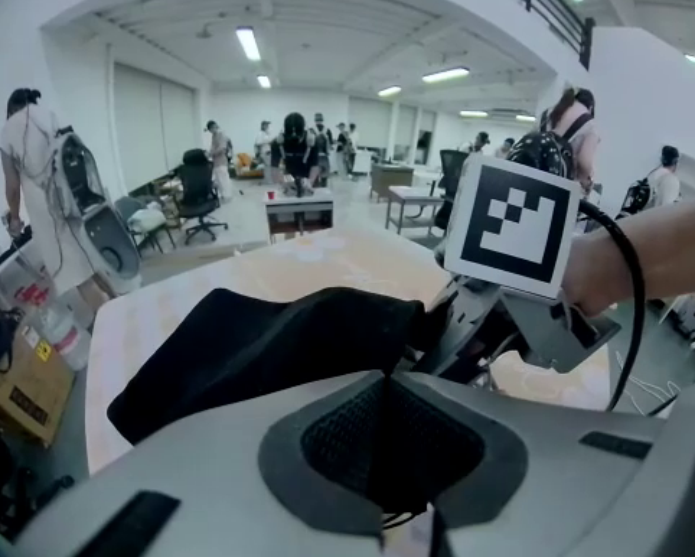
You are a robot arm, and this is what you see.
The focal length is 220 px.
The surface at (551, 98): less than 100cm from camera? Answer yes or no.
No.
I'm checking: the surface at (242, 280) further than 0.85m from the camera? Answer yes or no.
No.
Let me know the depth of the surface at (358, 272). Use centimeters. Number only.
44
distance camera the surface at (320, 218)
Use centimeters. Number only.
217
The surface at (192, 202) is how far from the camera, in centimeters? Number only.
269
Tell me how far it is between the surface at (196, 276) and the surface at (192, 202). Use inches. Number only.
123
